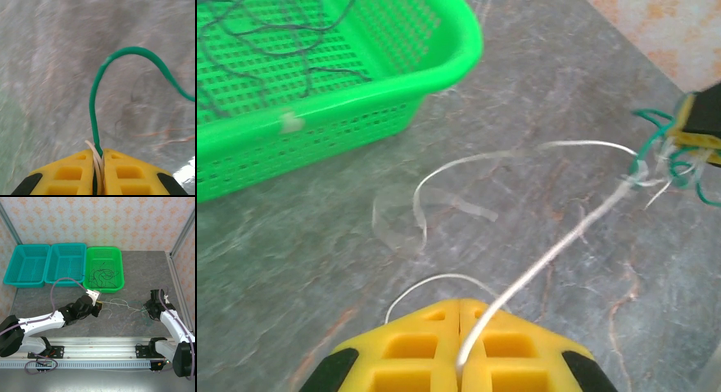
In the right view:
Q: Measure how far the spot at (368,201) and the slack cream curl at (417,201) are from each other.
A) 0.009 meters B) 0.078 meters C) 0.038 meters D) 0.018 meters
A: C)
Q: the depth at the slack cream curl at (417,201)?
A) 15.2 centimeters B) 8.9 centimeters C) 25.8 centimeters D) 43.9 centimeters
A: C)
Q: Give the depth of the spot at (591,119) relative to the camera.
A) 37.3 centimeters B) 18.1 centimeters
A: A)
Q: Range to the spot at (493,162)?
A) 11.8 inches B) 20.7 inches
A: A)
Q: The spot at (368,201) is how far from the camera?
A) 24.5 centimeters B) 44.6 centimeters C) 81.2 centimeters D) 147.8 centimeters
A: A)
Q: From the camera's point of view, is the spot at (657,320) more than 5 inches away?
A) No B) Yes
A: B)
